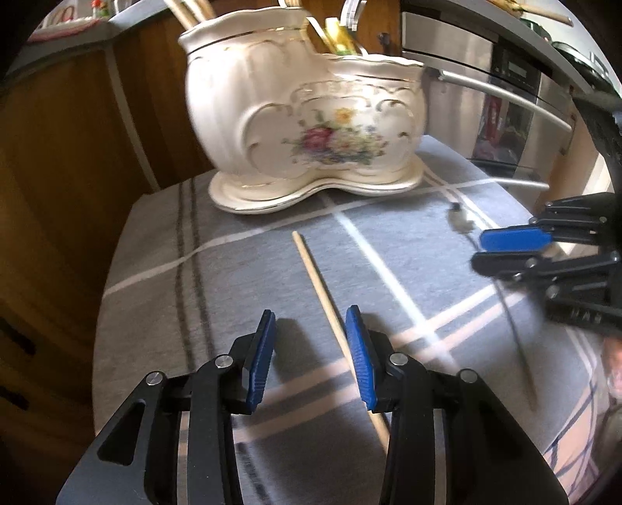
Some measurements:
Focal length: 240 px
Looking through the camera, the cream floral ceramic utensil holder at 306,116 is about 12.6 centimetres away.
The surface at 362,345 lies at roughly 8.9 centimetres from the camera.
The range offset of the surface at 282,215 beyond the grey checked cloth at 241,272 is 3.6 centimetres.
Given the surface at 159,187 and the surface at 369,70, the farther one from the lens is the surface at 159,187.
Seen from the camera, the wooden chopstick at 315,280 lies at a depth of 14.8 centimetres.
